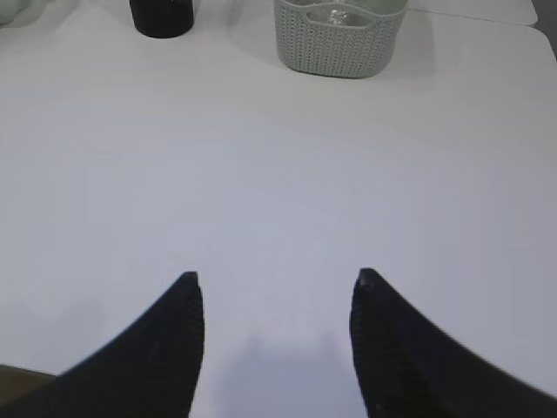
(1) Looking at the image, is the basket seen at (x=354, y=48) situated on the gripper's left or right?
(A) right
(B) left
Solution: (A)
(2) What's the remaining forward stroke to the basket seen at (x=354, y=48)?
(A) 0.755 metres
(B) 0.408 metres
(C) 0.120 metres
(D) 0.221 metres
Solution: (B)
